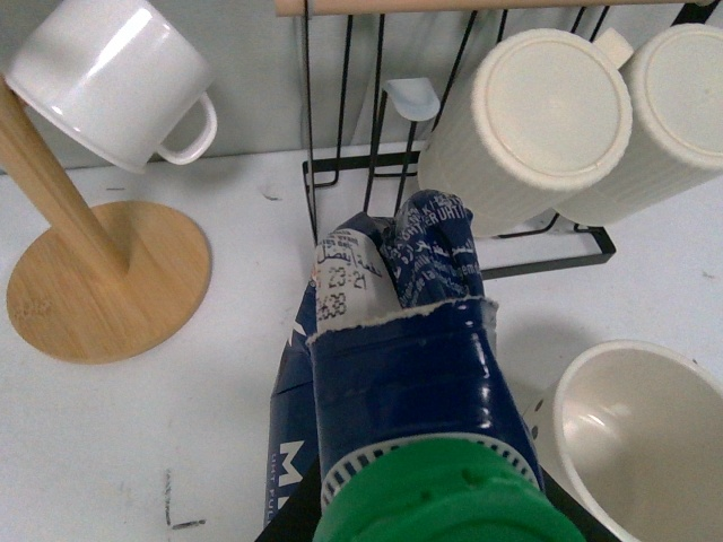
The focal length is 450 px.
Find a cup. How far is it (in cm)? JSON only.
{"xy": [106, 68], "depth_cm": 19.2}
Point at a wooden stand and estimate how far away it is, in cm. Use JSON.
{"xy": [111, 281], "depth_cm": 29.1}
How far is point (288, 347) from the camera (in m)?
0.124
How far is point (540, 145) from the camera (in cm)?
19.1
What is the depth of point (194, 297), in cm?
29.5
